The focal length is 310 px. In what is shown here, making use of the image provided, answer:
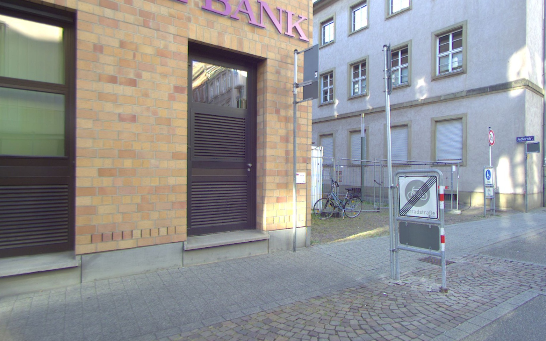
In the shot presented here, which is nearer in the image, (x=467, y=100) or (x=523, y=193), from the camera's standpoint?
(x=523, y=193)

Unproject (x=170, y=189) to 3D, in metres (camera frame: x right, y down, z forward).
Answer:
(-1.59, 0.29, 4.88)

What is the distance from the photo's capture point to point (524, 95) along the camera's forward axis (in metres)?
13.1

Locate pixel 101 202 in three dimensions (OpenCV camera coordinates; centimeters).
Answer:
(-237, 42, 436)

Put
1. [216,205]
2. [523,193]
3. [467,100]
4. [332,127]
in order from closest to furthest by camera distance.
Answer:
[216,205] → [523,193] → [467,100] → [332,127]

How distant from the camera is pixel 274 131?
5.99 m

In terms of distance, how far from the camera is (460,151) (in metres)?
14.7

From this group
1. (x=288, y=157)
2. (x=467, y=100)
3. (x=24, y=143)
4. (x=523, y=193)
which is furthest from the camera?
(x=467, y=100)

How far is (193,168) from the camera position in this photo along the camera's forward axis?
17.9 ft

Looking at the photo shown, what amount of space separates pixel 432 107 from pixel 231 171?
13.7 metres

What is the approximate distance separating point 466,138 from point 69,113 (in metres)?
15.6

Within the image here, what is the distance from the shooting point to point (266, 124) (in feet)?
19.6

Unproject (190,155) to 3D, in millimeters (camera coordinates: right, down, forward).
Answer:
(-1435, -243, 5441)

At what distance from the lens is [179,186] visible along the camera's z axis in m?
4.99

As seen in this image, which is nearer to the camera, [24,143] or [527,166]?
[24,143]

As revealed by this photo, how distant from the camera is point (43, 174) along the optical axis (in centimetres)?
429

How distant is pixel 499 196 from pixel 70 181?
1560cm

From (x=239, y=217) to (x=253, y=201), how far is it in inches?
15.7

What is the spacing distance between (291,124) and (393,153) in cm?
1340

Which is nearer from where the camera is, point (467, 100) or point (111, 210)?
point (111, 210)

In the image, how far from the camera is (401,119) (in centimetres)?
1724

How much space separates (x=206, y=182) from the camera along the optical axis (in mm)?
5662

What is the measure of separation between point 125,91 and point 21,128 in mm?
1440
